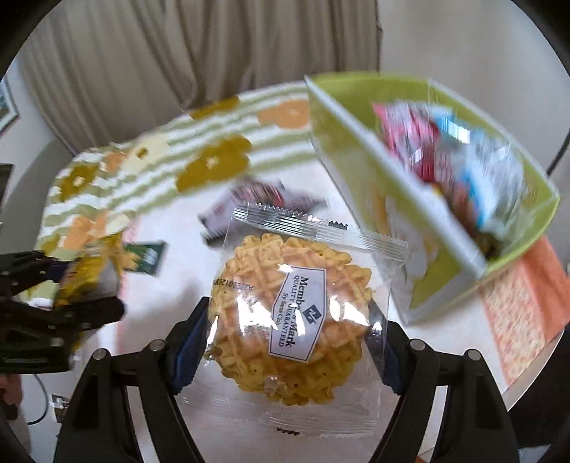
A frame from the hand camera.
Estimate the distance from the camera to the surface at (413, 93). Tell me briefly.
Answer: Maybe 27 centimetres.
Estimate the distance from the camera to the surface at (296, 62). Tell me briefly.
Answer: Maybe 97 centimetres.
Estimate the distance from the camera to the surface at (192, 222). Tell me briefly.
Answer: Maybe 31 centimetres.
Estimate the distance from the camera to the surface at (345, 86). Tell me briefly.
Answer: Maybe 27 centimetres.
